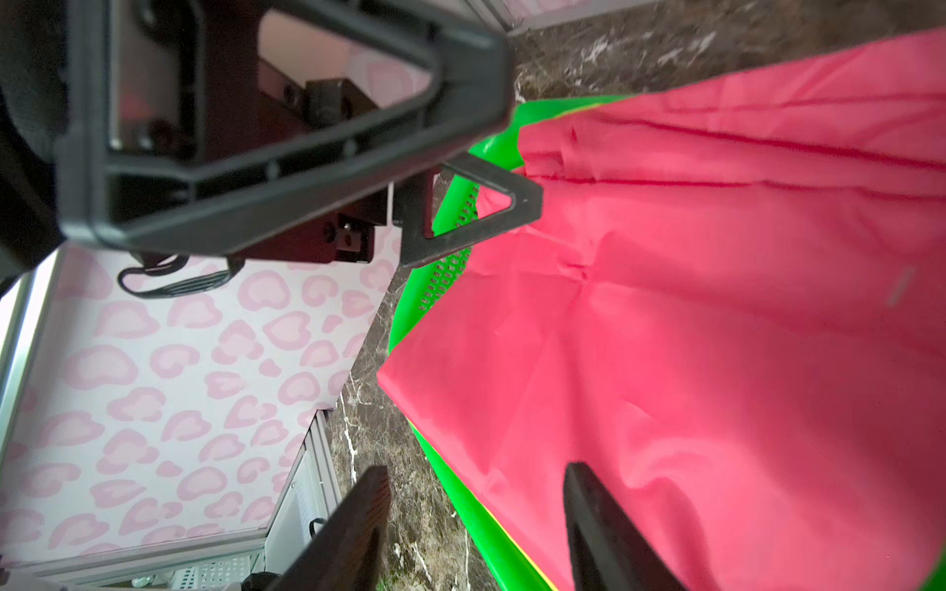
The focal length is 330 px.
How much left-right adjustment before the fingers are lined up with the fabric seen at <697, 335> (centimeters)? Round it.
9 cm to the right
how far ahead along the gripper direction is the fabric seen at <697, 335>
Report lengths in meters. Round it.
~0.05 m
